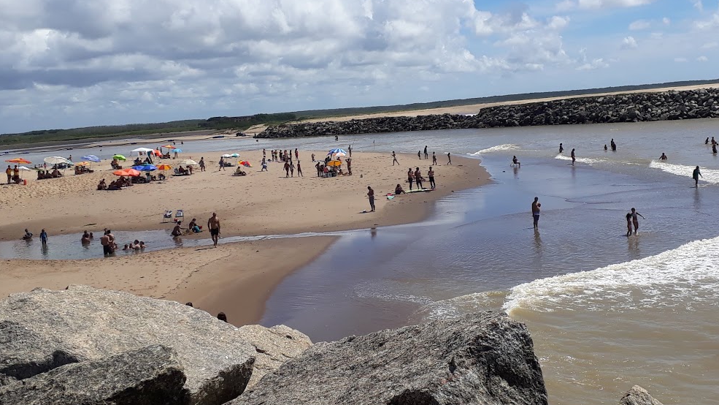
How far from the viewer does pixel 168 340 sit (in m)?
6.81

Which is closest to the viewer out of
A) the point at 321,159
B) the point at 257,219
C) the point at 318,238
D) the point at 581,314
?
the point at 581,314

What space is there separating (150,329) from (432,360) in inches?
130

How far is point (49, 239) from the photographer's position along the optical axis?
30642 mm

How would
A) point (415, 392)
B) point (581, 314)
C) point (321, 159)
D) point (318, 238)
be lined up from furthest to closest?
point (321, 159), point (318, 238), point (581, 314), point (415, 392)

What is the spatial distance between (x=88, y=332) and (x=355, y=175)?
41588 mm

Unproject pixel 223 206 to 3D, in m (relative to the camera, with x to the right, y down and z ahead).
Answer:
(-6.92, 0.17, 36.36)

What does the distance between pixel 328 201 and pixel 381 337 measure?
98.9 feet

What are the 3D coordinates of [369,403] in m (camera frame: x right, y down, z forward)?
(0.08, 1.39, 4.99)

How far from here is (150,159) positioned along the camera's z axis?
6254 centimetres

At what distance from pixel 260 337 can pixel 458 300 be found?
8177 millimetres

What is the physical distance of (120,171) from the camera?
46.1 meters

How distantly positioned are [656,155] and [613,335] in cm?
4165

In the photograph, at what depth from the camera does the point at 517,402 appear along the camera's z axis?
500 cm

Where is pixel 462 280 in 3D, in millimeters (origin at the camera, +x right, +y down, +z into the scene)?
(2739, 2047, 18606)

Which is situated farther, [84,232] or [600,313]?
[84,232]

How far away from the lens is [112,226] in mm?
32935

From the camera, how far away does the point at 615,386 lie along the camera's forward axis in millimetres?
10647

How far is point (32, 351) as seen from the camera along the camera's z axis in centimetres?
632

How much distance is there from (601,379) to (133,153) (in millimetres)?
61370

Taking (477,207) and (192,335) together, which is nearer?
(192,335)

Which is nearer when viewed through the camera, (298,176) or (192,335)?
(192,335)

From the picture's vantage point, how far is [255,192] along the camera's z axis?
135ft
